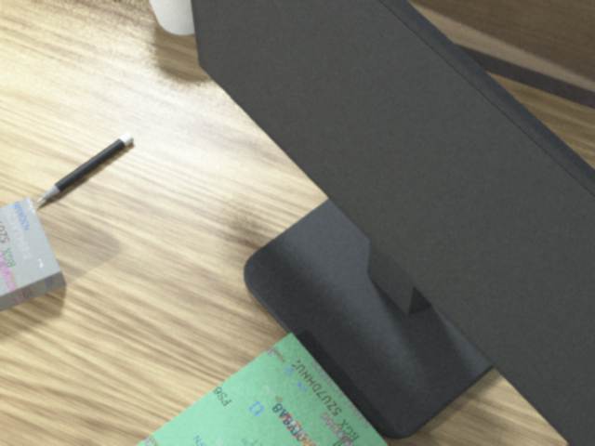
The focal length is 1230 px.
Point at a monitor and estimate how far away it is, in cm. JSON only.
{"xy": [422, 207], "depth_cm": 89.4}
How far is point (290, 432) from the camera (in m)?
1.028
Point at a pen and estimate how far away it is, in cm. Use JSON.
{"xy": [89, 165], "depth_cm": 116.3}
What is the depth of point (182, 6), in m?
1.194
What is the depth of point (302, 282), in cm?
110.1
